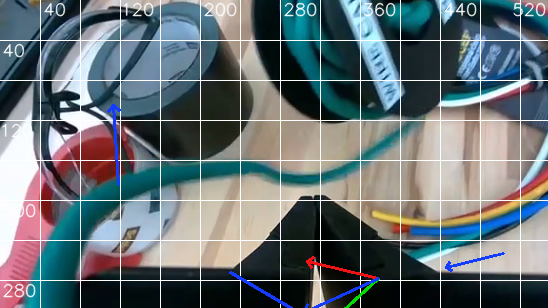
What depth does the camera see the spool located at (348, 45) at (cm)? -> 7.7 cm
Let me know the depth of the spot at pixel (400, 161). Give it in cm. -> 21.0 cm
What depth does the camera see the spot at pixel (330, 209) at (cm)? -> 8.9 cm
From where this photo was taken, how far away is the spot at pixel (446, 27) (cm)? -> 9.4 cm
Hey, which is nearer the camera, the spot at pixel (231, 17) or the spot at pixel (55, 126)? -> the spot at pixel (55, 126)
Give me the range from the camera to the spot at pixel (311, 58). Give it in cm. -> 9.3 cm
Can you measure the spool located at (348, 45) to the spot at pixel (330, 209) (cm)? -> 4.6 cm
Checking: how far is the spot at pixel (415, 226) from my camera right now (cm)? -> 18.4 cm
